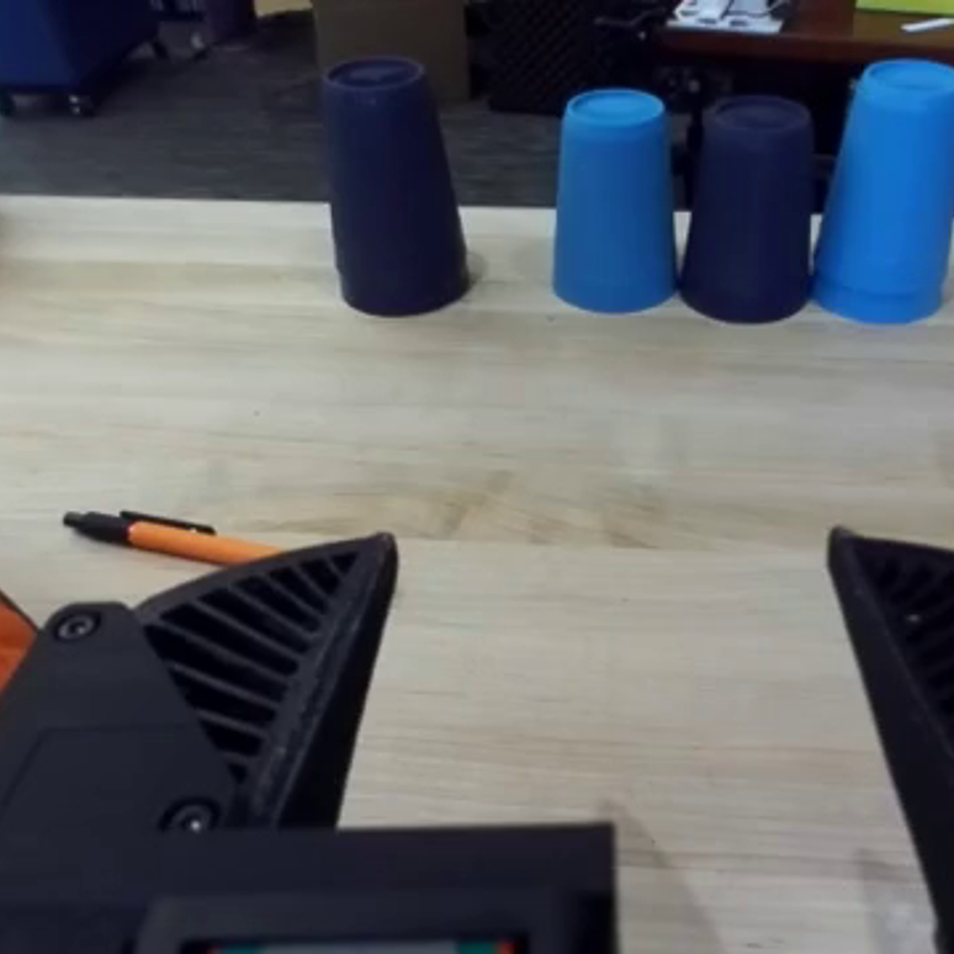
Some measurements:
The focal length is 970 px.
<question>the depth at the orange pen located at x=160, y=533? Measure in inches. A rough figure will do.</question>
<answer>16</answer>
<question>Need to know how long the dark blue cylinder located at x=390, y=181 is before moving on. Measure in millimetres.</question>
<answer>131</answer>
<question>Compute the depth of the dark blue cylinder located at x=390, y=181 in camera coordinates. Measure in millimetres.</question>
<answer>497</answer>
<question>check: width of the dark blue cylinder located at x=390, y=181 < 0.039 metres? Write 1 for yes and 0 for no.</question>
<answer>0</answer>
